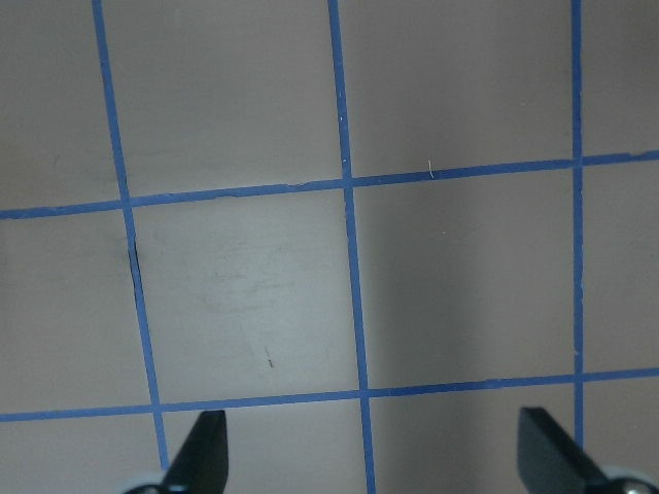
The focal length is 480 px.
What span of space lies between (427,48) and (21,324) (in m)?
0.539

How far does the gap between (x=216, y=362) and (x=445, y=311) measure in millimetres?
263

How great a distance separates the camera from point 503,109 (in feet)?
1.612

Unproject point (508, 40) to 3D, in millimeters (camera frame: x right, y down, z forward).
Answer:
(176, -208, 481)

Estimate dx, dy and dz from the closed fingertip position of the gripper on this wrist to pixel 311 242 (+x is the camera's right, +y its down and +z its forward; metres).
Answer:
(-0.036, -0.063, 0.356)

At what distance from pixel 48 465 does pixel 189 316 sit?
0.258 m

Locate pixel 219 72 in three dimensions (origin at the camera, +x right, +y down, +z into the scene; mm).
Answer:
(-118, -180, 493)

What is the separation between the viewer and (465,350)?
1.740 ft

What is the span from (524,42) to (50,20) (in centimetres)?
48.6

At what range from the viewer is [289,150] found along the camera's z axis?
1.651ft

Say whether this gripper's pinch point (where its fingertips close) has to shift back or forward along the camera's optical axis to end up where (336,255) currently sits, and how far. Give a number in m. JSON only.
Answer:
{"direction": "forward", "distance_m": 0.358}

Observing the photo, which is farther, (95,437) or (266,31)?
(95,437)

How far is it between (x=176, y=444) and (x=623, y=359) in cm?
51.7

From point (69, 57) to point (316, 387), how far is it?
442mm

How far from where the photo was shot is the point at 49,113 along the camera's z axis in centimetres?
50.3

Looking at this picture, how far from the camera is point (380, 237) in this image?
1.687ft

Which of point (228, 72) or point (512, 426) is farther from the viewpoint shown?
point (512, 426)

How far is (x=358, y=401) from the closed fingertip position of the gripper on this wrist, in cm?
40.0

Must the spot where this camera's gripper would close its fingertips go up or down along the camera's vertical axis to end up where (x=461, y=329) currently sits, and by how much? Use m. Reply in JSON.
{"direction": "down", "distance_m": 0.034}

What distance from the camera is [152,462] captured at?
56.0 centimetres

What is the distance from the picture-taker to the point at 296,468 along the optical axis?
0.556m

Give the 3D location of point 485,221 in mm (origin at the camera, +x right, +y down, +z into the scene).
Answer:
(162, -26, 509)

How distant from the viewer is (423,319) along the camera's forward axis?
0.526 meters

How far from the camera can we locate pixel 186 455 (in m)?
0.118
